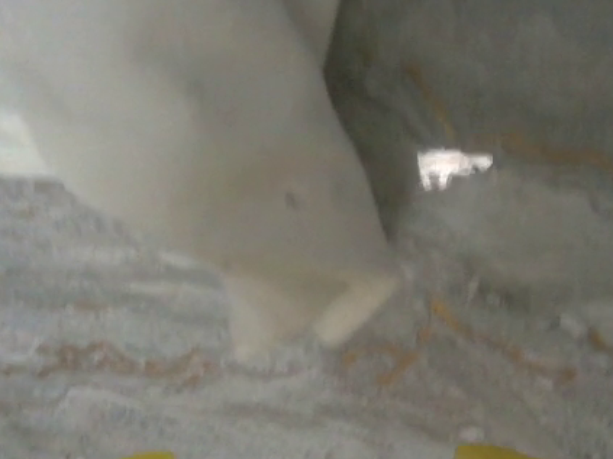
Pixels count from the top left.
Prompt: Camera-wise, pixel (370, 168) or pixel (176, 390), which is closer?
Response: Pixel (370, 168)

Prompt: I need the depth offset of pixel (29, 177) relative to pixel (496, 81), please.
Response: ~33 mm

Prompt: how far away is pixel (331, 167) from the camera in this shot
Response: ~88 mm

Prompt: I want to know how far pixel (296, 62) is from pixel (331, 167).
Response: ~16 mm

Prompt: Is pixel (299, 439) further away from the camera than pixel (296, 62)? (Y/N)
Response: Y

